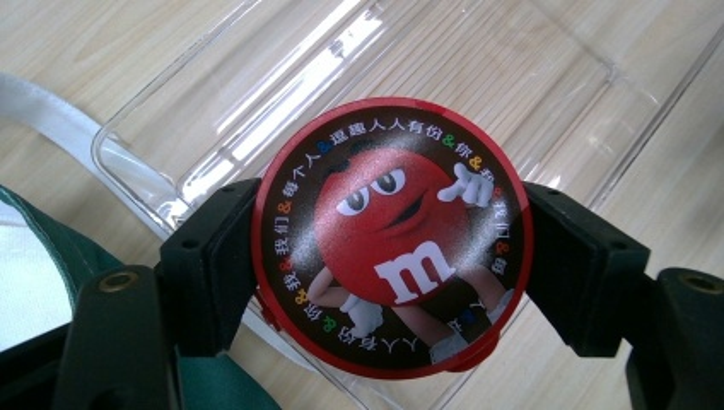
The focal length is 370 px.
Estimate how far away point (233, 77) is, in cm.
22.3
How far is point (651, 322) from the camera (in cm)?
6.8
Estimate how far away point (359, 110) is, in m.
0.09
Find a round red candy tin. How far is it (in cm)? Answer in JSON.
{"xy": [393, 226], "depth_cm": 8.1}
